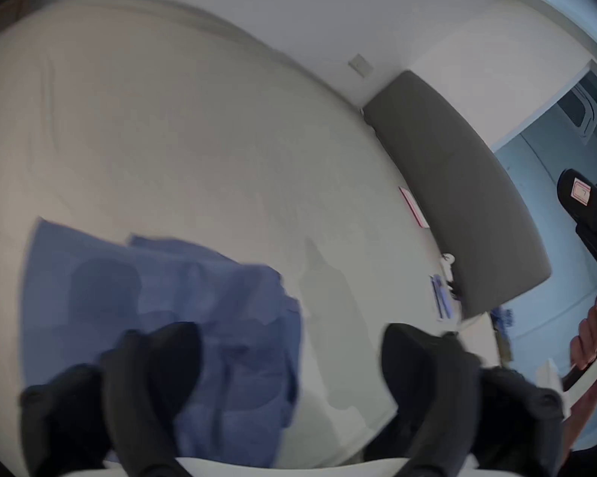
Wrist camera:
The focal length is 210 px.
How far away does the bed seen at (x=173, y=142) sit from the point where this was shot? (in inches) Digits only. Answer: 9.3
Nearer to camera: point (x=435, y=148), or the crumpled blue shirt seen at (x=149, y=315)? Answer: crumpled blue shirt seen at (x=149, y=315)
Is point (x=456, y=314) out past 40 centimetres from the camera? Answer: Yes.
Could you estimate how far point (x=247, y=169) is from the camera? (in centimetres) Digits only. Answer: 30.8
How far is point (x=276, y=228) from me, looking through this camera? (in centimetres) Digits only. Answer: 29.2
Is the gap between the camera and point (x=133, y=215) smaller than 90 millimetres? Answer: No.
